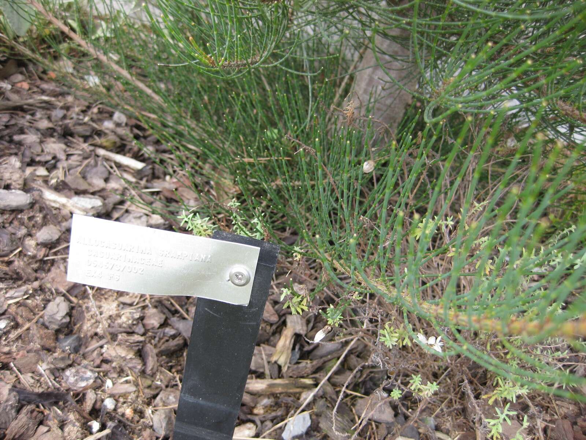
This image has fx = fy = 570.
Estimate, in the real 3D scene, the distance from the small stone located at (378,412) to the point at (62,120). about 35.1 centimetres
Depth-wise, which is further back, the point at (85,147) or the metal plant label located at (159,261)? the point at (85,147)
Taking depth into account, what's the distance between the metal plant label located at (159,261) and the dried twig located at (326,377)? about 13.6 centimetres
